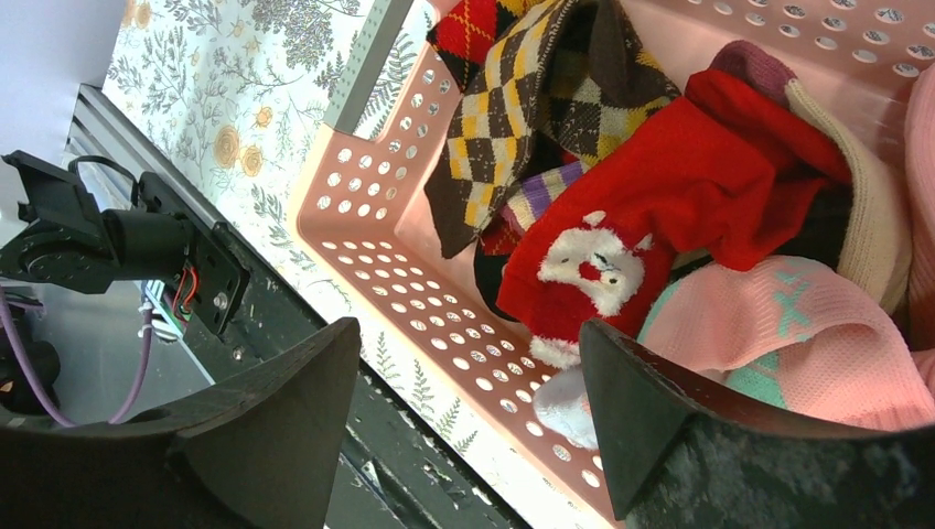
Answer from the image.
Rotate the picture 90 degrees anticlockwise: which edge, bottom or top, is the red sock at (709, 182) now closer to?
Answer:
top
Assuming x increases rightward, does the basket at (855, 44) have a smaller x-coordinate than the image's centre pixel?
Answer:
no
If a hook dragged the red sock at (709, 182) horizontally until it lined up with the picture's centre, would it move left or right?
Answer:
left
